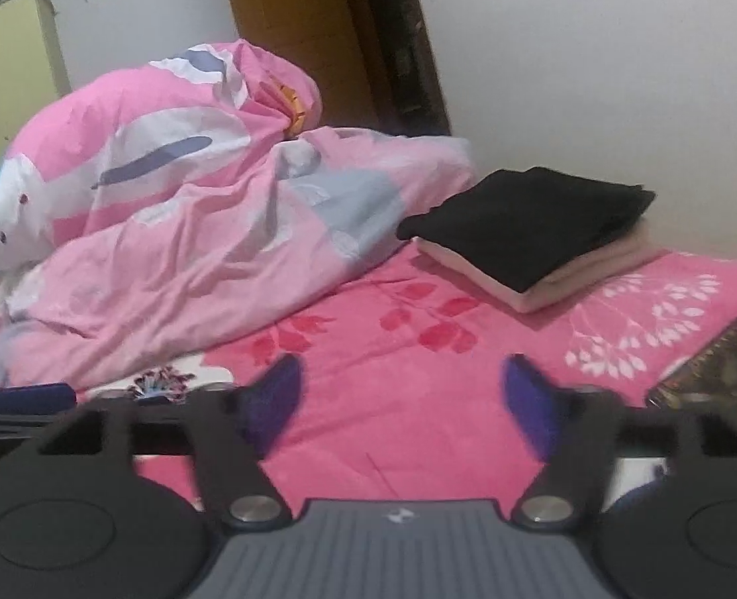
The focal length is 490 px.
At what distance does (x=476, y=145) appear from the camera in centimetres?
202.6

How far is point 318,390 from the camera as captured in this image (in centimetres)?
51.4

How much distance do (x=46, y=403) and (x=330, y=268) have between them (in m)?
0.52

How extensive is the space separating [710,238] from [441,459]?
47.55 inches

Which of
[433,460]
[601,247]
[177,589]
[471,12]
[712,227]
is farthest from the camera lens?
[471,12]

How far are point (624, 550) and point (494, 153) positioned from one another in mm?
2046

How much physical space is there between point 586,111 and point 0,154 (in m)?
2.42

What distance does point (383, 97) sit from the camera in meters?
2.73

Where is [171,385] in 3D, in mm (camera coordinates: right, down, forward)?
(-256, 116, 607)

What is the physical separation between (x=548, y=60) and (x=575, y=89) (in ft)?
0.46

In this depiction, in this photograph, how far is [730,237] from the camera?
1.08 meters

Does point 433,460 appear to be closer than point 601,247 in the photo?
Yes

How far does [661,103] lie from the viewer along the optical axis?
1.10 meters

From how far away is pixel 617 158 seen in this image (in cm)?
134.6

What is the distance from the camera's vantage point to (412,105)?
258.8cm

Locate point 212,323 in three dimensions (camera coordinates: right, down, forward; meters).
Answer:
(-0.216, 0.036, 0.667)

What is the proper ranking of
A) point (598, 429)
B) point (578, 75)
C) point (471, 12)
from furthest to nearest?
point (471, 12) → point (578, 75) → point (598, 429)

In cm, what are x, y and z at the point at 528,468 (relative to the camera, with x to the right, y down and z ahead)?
(11.6, 12.8, 34.1)

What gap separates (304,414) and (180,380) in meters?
0.22

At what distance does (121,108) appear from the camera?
0.85 m

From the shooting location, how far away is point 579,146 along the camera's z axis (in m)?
1.48

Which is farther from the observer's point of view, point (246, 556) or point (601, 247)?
point (601, 247)
